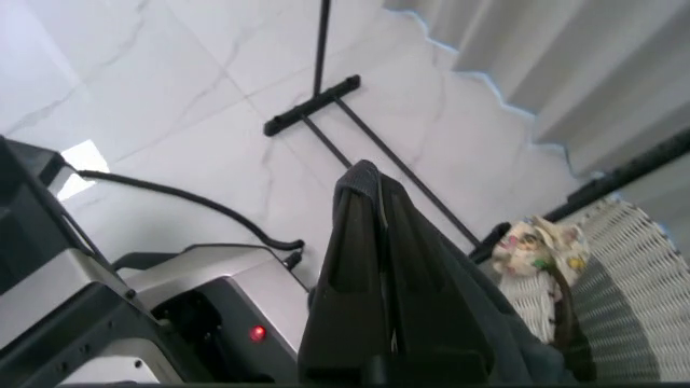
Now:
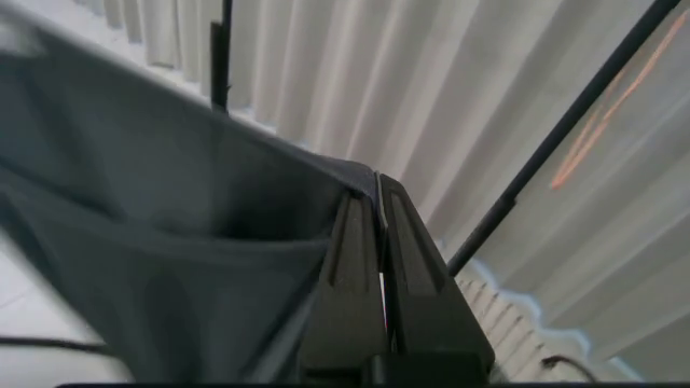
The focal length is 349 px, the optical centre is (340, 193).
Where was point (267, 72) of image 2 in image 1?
out of view
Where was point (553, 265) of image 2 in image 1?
out of view
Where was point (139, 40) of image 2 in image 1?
out of view
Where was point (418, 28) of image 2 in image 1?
out of view
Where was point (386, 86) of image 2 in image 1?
out of view
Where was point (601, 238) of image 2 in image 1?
out of view
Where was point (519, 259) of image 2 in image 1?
[670, 181]
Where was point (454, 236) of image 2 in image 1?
[586, 142]
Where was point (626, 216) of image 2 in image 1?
out of view
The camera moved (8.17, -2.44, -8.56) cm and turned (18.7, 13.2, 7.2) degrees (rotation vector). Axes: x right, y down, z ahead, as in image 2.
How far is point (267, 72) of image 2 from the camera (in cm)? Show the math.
In image 1: out of view, so can't triangulate
Depth by eye ≈ 165.4 cm
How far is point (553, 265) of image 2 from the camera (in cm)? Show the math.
In image 1: out of view, so can't triangulate
Depth by eye ≈ 125.1 cm
